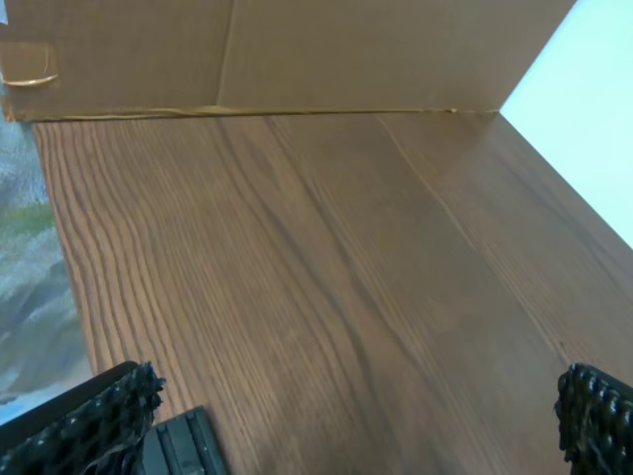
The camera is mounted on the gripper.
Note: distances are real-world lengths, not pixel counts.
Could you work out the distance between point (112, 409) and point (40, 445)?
1.8cm
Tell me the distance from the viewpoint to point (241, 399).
35.5cm
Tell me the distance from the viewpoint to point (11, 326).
34.8cm
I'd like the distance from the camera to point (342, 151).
60.7cm
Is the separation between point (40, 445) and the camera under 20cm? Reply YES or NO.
YES
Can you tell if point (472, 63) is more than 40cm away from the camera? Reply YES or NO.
YES
